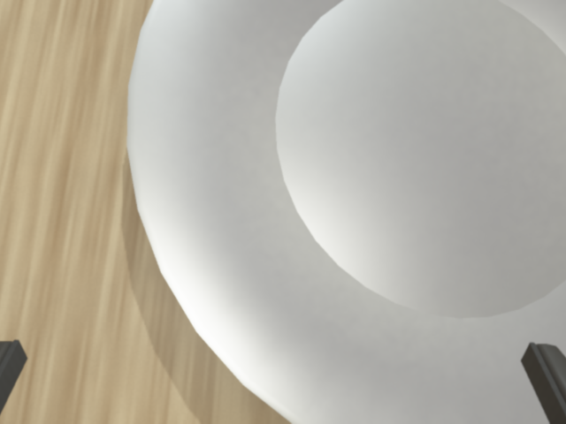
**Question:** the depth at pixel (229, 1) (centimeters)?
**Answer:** about 19.9 centimeters

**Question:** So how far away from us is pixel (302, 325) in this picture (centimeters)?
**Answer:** about 17.6 centimeters

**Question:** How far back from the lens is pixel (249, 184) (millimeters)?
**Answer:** about 189 millimeters

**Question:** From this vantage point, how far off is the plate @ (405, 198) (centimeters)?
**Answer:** about 20.3 centimeters

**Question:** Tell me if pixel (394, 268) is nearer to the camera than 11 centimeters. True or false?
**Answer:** false

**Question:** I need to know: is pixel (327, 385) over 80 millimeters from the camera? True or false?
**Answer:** true

